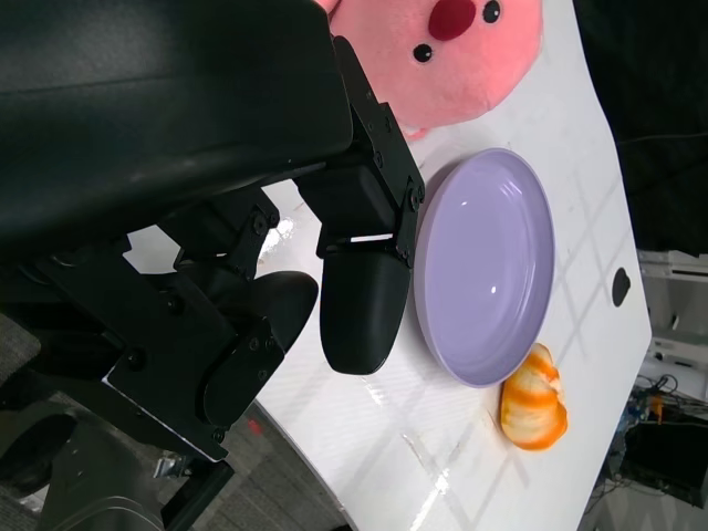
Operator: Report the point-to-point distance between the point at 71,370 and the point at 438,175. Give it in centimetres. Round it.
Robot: about 31 centimetres
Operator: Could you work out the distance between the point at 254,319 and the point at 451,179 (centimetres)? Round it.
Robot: about 25 centimetres
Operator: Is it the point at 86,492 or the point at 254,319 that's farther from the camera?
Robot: the point at 86,492
